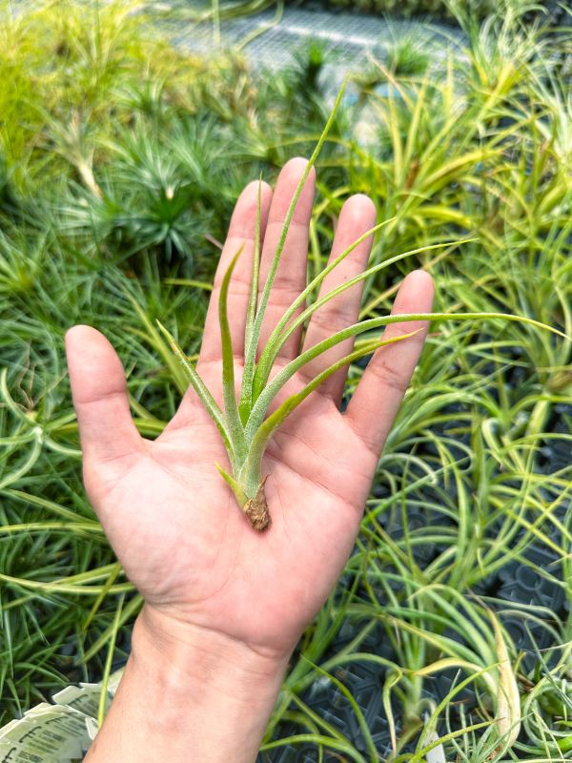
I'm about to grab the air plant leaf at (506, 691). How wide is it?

1.3 cm

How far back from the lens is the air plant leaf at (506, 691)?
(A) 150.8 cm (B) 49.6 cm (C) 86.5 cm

(B)

